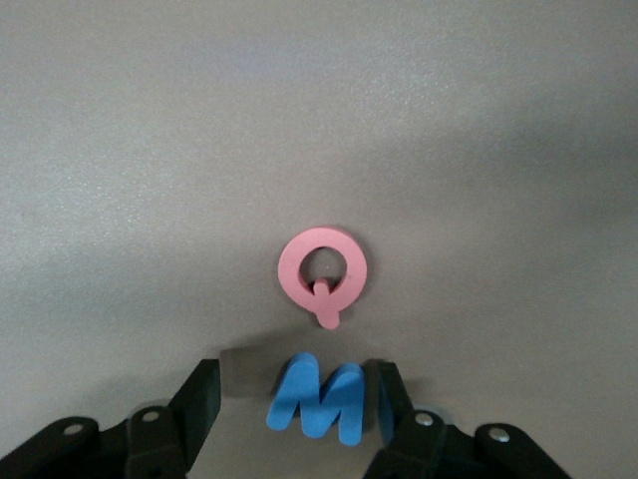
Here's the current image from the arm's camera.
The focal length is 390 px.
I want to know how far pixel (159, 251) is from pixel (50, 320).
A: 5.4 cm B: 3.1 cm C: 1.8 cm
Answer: A
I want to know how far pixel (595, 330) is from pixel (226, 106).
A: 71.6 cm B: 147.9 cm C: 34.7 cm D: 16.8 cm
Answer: D
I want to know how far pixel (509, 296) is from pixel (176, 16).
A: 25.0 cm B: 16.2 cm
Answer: B
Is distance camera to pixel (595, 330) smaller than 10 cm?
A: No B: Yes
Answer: A
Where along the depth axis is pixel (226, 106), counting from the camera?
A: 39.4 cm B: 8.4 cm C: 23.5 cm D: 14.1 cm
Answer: D
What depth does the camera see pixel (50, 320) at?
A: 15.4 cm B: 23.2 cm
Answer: A
